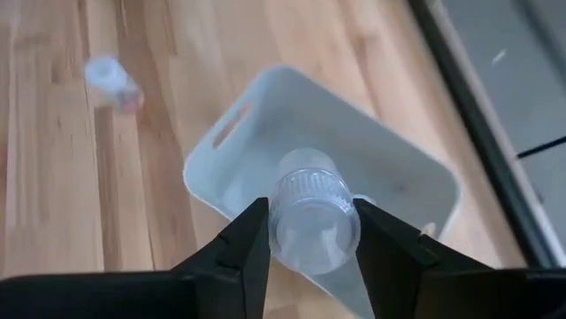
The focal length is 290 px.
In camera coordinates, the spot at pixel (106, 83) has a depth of 276 millimetres.
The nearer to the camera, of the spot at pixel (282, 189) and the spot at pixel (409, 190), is the spot at pixel (282, 189).
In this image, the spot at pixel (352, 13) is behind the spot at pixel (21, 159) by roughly 64 millimetres.
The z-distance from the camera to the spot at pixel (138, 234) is 285 millimetres.
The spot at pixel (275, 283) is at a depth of 274 millimetres.
